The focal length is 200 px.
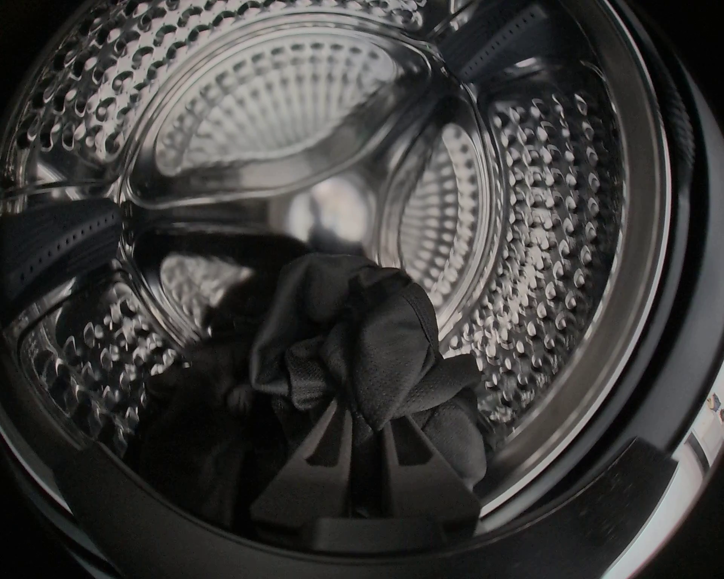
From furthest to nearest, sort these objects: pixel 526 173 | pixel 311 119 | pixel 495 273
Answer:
pixel 495 273, pixel 526 173, pixel 311 119

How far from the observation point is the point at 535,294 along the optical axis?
195 mm

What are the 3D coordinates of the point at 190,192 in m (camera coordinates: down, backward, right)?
(-0.094, -0.141, -0.167)

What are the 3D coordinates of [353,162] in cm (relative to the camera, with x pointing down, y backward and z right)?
(-11.6, -16.1, -0.7)

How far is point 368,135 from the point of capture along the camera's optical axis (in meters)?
0.157

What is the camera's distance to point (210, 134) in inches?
4.99

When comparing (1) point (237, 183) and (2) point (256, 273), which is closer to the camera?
(1) point (237, 183)

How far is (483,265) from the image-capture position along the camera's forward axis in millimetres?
268

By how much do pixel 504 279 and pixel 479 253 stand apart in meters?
0.054

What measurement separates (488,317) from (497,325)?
0.061ft

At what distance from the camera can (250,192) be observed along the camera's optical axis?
0.153 metres

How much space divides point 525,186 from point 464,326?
21.9 centimetres

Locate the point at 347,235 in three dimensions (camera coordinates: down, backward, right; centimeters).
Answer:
(-5.1, -18.6, -1.4)

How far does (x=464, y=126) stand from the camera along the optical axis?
18.0 cm

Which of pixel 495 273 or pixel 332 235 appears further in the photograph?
pixel 495 273

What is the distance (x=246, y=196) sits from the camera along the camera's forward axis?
0.154 m

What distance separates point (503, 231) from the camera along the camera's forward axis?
23.4 cm

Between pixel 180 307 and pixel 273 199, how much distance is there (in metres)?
0.181

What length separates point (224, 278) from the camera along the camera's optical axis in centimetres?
18.5

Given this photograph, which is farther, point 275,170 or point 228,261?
point 228,261

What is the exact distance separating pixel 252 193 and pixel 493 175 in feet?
0.961

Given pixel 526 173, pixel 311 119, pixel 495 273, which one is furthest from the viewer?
pixel 495 273

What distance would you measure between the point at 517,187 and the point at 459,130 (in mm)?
104
